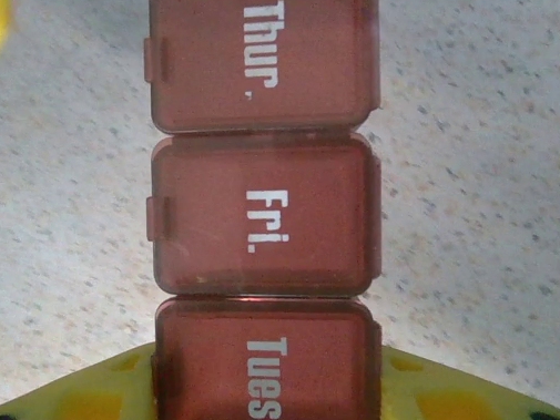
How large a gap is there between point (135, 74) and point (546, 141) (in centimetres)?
22.6

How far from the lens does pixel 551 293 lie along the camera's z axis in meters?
0.17

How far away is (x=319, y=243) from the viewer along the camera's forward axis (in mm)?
73

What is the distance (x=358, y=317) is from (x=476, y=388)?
22 mm

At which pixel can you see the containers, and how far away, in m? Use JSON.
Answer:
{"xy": [197, 214], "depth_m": 0.075}

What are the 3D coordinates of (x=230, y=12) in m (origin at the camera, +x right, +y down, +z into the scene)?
(-0.008, -0.033, 0.073)

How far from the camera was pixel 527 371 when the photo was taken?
171mm

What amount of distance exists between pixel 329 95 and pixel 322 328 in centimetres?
3.9

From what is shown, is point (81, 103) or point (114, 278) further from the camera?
point (81, 103)

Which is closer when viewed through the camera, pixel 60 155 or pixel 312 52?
pixel 312 52

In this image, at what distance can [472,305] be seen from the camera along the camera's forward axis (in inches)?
7.18

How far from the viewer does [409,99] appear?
0.21m

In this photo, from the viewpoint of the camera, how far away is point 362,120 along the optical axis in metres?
0.07

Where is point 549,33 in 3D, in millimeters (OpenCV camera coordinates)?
(121, -79, 197)

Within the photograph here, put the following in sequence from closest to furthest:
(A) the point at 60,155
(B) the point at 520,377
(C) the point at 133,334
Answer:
(B) the point at 520,377 < (C) the point at 133,334 < (A) the point at 60,155

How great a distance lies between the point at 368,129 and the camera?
213mm

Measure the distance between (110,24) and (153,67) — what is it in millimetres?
249

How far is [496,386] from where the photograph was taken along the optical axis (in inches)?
2.86
